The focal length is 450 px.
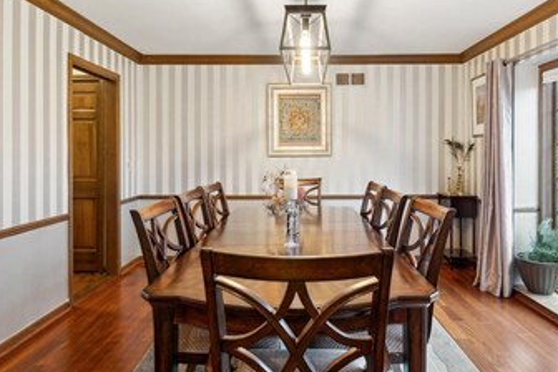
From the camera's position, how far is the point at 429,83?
5.08 metres

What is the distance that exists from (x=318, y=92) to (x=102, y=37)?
7.73 feet

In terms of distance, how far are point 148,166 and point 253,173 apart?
1240mm

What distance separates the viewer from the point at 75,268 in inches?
192

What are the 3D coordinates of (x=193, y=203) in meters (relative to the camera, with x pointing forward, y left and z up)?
(2.73, 0.51, -0.10)

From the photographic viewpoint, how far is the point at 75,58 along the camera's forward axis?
12.6 feet

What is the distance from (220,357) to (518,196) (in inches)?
142

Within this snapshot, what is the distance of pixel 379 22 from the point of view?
3821mm

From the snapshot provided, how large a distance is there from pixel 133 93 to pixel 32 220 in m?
2.20

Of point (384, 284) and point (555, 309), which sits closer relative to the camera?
point (384, 284)

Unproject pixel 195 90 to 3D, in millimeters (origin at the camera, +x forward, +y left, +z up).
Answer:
(5247, 975, 1142)

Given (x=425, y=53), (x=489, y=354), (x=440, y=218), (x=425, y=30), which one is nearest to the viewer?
(x=440, y=218)

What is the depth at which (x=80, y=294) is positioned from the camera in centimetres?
412

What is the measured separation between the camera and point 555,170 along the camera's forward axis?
386cm

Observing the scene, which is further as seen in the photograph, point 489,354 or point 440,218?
point 489,354

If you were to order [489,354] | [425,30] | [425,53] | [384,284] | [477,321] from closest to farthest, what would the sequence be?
[384,284], [489,354], [477,321], [425,30], [425,53]

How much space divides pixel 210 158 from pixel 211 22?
1815mm

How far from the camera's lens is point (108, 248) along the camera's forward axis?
4695 millimetres

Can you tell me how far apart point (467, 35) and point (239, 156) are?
9.12 feet

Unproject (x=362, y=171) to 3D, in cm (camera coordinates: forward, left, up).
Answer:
(522, -100, 18)

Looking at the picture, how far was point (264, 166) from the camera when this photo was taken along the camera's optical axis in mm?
5275

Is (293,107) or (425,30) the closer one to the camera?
(425,30)

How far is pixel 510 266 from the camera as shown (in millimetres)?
3922
